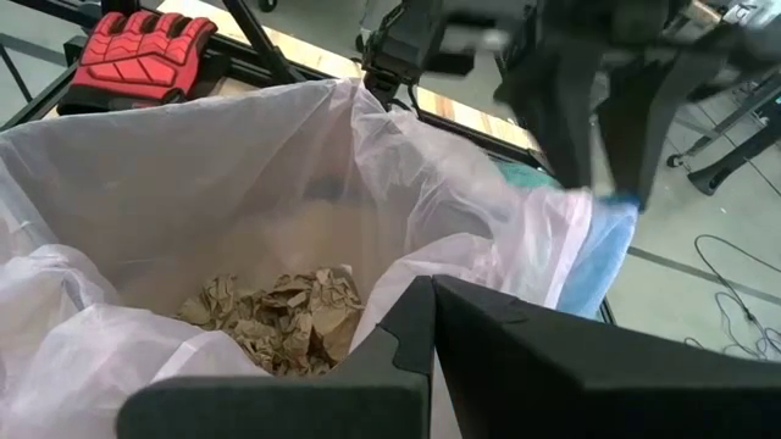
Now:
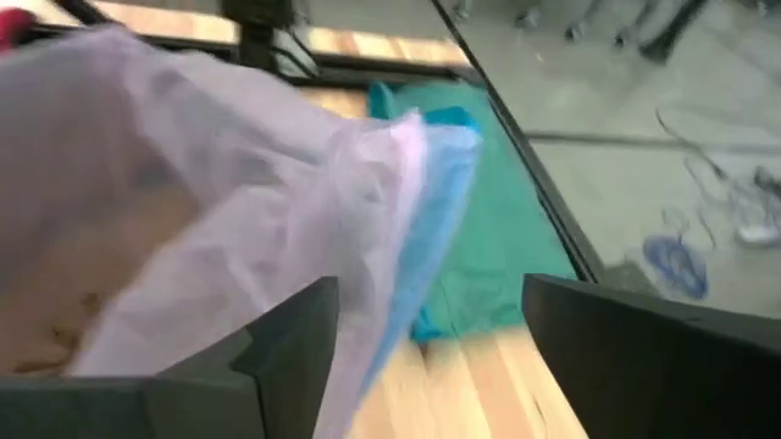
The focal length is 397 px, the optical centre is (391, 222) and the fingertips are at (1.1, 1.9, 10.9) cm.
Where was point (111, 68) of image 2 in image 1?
[345, 108]
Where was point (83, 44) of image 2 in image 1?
[332, 86]
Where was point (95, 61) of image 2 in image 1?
[334, 99]
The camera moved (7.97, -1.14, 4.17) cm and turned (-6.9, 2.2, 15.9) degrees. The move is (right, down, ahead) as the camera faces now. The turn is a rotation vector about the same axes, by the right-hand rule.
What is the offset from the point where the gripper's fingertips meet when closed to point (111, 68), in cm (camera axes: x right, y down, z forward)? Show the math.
Same point in image 1: (345, 108)
Lens distortion: small
With the camera's turn undone = (345, 108) rotated by (6.9, -2.2, -15.9) degrees = (290, 74)
Parallax in x = 290 - 111 = 179 px
Pixels from centre = 290 - 391 = -101 px
Depth = (focal length × move right - pixels from centre × move ahead) / parallax = (397 × 7.97 - (-101) × 4.17) / 179 = (3164.09 - (-421.17)) / 179 = 3585.26 / 179 = 20.0 cm
Right of the camera ≈ -14.3 cm
Down from the camera ≈ -7.8 cm
From the fingertips = (right, down, depth) - fingertips = (-14.3, -7.8, 20.0) - (1.1, 1.9, 10.9) = (-15.4, -9.7, 9.1) cm
Would the fingertips close on that exact spot? no
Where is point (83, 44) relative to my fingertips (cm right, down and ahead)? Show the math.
Same point in image 1: (332, 86)
Lens distortion: small
With the camera's turn undone = (332, 86) rotated by (6.9, -2.2, -15.9) degrees = (269, 54)
Parallax in x = 269 - 83 = 186 px
Pixels from centre = 269 - 391 = -122 px
Depth = (focal length × move right - pixels from centre × move ahead) / parallax = (397 × 7.97 - (-122) × 4.17) / 186 = (3164.09 - (-508.74)) / 186 = 3672.83 / 186 = 19.7 cm
Right of the camera ≈ -15.5 cm
Down from the camera ≈ -9.0 cm
From the fingertips = (right, down, depth) - fingertips = (-15.5, -9.0, 19.7) - (1.1, 1.9, 10.9) = (-16.6, -10.9, 8.8) cm
Would the fingertips close on that exact spot? no
